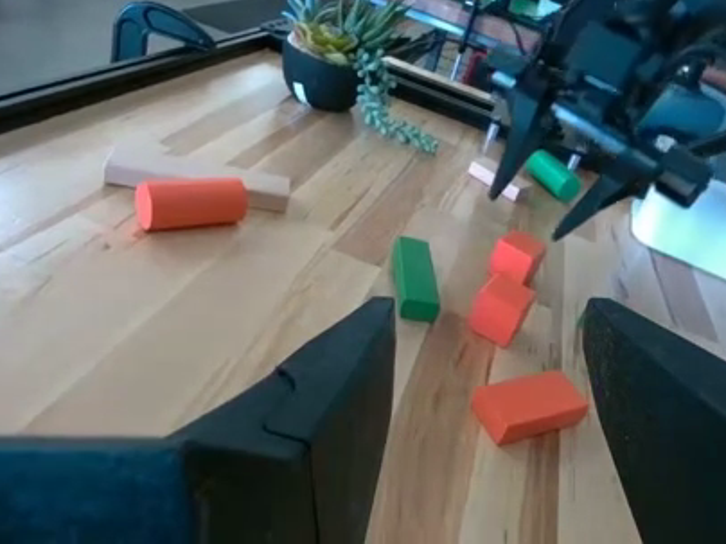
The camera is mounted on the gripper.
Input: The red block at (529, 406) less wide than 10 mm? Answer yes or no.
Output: No.
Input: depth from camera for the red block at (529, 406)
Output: 310 mm.
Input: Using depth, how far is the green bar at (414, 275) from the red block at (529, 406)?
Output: 118 mm.
